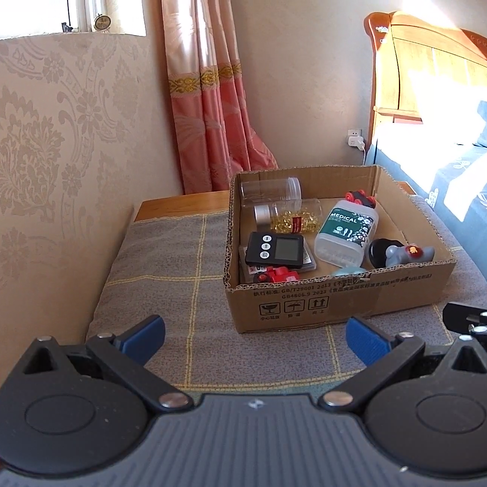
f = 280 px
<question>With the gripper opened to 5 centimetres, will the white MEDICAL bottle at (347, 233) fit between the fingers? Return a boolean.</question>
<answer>False</answer>
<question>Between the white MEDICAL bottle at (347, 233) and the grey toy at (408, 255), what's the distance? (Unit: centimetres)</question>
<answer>8.4 centimetres.</answer>
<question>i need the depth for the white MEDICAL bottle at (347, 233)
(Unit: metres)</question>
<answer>0.321 metres.</answer>
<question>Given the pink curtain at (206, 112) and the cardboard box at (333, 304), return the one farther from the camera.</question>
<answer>The pink curtain.</answer>
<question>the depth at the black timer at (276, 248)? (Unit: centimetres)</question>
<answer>34.2 centimetres.</answer>
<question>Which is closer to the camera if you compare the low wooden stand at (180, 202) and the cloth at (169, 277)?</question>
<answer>The cloth.</answer>
